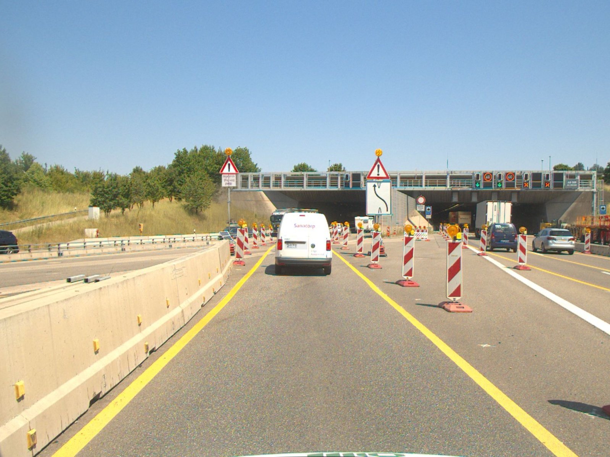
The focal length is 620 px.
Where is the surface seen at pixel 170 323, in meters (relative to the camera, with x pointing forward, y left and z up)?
(8.28, 1.79, -1.21)

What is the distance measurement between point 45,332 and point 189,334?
420 centimetres

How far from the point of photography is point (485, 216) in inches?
2465

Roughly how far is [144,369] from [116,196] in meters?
73.1

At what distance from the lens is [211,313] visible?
10721 millimetres

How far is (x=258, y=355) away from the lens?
734cm

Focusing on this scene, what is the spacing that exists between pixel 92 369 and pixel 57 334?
2.26ft

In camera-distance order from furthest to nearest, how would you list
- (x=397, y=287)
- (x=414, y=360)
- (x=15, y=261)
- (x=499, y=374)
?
1. (x=15, y=261)
2. (x=397, y=287)
3. (x=414, y=360)
4. (x=499, y=374)

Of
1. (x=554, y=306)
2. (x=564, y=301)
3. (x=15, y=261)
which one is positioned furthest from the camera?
(x=15, y=261)

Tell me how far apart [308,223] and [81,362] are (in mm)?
13106

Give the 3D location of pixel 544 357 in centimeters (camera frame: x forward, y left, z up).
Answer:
(733, -289, -149)

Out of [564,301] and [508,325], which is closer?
[508,325]

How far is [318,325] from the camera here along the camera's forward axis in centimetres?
943

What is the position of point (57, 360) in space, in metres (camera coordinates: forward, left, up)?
(4.60, 1.82, -0.93)

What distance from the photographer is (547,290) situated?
15641 millimetres

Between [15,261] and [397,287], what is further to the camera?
[15,261]

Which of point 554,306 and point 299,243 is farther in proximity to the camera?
point 299,243

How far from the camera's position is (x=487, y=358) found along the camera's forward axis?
7202mm

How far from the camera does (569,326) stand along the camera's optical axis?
9752 mm

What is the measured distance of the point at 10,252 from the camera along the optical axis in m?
32.6

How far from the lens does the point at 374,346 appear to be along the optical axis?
7933mm

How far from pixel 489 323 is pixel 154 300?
5.31m

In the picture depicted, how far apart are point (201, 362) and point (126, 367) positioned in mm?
1052
